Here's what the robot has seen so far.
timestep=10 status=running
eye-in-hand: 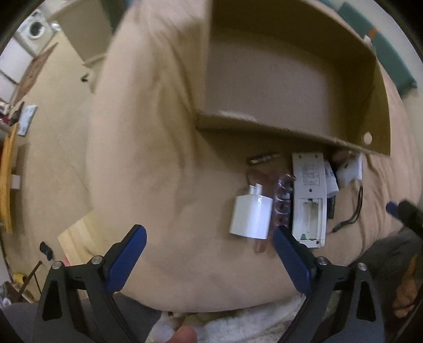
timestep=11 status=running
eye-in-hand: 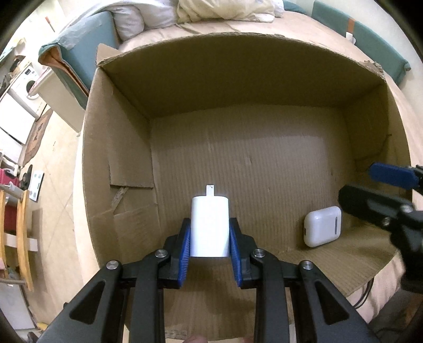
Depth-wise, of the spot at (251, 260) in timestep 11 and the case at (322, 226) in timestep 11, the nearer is the spot at (251, 260) in timestep 11.
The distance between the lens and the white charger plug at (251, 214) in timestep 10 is 15.3 centimetres.
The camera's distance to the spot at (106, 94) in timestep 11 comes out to 8.5 centimetres.
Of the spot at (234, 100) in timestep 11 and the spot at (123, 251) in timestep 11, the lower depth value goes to the spot at (123, 251) in timestep 11.
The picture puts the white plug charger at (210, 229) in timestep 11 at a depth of 9.9 centimetres.
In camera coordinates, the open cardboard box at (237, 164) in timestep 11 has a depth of 16.8 centimetres.
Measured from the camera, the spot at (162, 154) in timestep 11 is 17.1 centimetres away.
